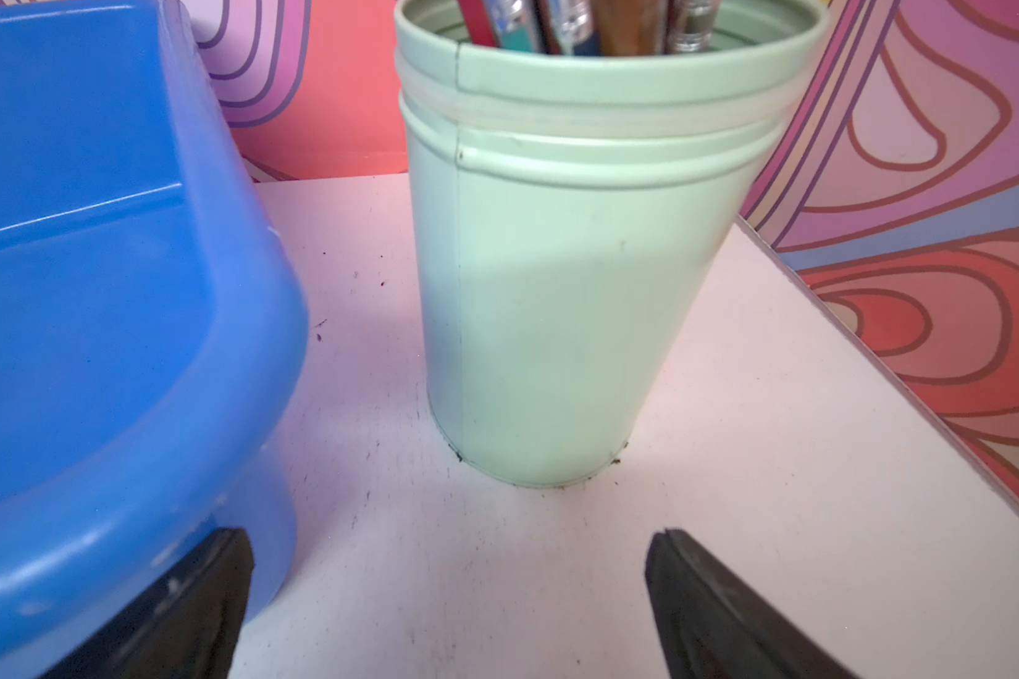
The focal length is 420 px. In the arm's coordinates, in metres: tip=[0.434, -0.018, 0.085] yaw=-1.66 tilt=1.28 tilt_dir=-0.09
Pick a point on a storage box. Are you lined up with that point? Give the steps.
Storage box: at (75, 270)
Going straight down, the gripper lands at: (458, 637)
Gap right in the picture ≈ -0.267 m
Gap up in the picture ≈ 0.197 m
Picture right, in the arm's axes = (cos(yaw), sin(yaw)) = (cos(-1.66), sin(-1.66)) = (-0.089, -0.996)
Picture up, in the arm's axes = (-sin(yaw), cos(yaw)) = (0.996, -0.089)
Move = gap right × picture right + gap up × picture up = -0.267 × (-0.089, -0.996) + 0.197 × (0.996, -0.089) = (0.220, 0.248) m
Target = tip + move = (0.434, -0.018) + (0.220, 0.248) = (0.654, 0.230) m
Length of the move = √(0.220² + 0.248²) = 0.332 m
Lined up (within 0.02 m)? 0.332 ≥ 0.02, so no
